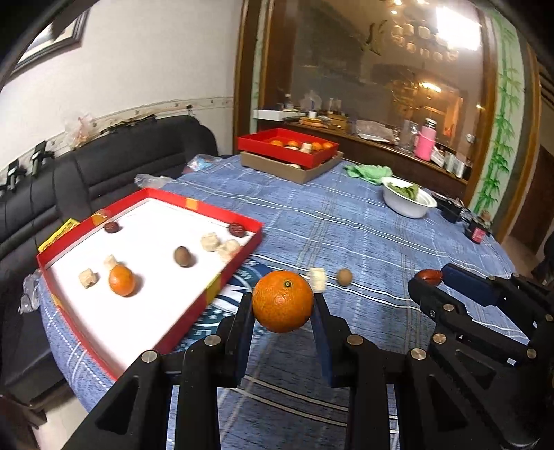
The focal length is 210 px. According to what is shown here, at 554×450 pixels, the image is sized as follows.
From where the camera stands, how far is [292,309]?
102 millimetres

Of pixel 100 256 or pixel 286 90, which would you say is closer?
pixel 100 256

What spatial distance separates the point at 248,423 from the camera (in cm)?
12.3

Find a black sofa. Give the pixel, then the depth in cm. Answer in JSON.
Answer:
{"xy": [104, 166], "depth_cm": 77.9}

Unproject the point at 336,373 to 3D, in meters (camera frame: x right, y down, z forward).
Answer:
(0.021, 0.046, 0.065)

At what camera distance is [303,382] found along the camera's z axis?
0.16 meters

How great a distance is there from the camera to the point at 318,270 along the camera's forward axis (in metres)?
0.24

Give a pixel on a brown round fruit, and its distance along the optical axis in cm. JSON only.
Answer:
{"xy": [184, 256], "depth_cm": 23.4}

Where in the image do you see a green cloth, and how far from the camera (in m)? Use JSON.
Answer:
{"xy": [369, 172], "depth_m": 0.589}

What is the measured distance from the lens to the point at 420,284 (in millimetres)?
125

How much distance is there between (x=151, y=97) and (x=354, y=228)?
146.8cm

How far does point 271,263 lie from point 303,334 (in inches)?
4.25

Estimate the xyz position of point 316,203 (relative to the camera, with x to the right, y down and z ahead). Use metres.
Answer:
(0.076, -0.085, 0.422)

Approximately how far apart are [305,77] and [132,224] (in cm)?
133.8

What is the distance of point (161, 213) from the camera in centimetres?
33.6

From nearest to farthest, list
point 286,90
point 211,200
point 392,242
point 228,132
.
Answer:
point 392,242 → point 211,200 → point 286,90 → point 228,132

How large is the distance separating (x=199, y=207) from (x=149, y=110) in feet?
4.16

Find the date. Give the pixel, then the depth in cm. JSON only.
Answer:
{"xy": [429, 276], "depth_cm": 12.9}

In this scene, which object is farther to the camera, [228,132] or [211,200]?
[228,132]

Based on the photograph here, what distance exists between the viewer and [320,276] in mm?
232

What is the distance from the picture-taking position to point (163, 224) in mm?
308
